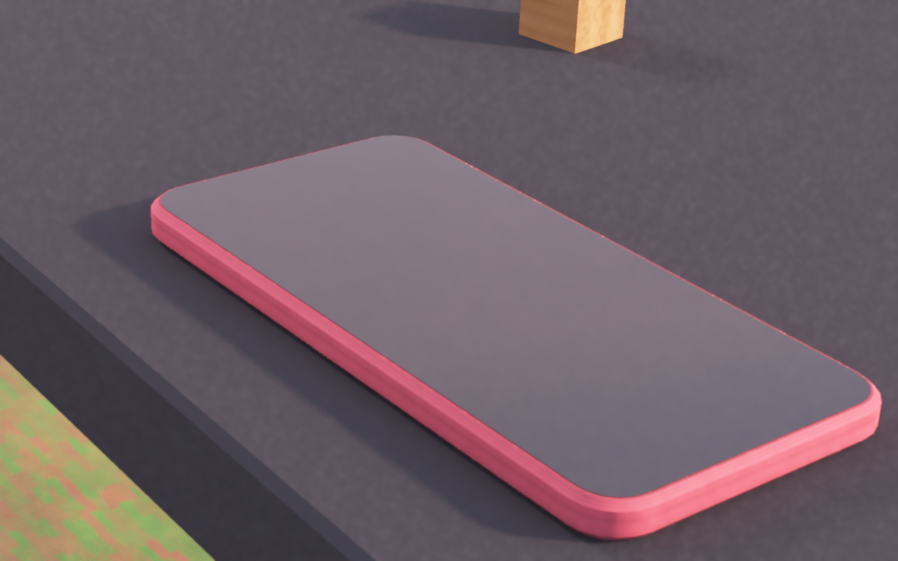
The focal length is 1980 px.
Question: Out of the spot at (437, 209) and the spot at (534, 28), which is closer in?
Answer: the spot at (437, 209)

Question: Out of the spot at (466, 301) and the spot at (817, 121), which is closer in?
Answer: the spot at (466, 301)

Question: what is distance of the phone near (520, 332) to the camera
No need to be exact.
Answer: 380 millimetres

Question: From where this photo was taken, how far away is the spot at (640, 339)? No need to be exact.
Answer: 380 millimetres

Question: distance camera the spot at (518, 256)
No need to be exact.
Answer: 411 millimetres

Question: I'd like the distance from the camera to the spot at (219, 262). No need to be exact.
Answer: 407 millimetres

